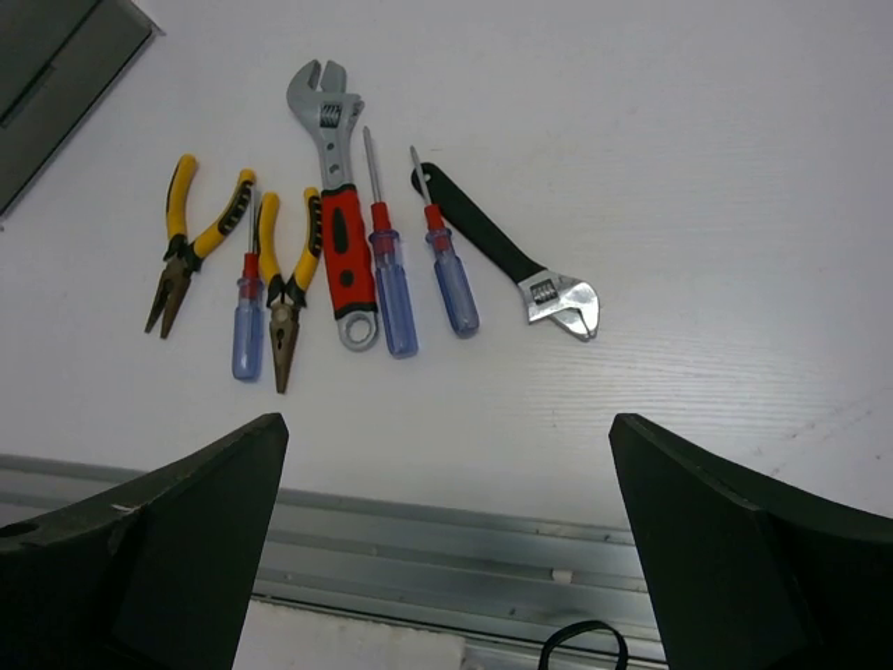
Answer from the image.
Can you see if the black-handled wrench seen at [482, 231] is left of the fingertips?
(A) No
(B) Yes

A

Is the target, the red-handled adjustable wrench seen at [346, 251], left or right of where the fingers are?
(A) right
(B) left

B

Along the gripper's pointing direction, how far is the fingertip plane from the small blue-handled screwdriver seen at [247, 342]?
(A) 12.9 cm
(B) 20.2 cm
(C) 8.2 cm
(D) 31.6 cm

B

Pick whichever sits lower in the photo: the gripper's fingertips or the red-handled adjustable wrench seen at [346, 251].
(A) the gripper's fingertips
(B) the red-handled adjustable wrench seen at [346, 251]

A

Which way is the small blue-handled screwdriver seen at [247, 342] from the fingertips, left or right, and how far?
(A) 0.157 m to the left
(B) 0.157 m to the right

A

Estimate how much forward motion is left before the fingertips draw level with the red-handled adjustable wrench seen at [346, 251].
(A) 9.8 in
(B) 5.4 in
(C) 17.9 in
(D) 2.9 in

A

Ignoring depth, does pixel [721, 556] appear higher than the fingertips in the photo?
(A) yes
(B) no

B

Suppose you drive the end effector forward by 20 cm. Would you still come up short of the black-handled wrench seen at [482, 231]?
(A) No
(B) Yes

B

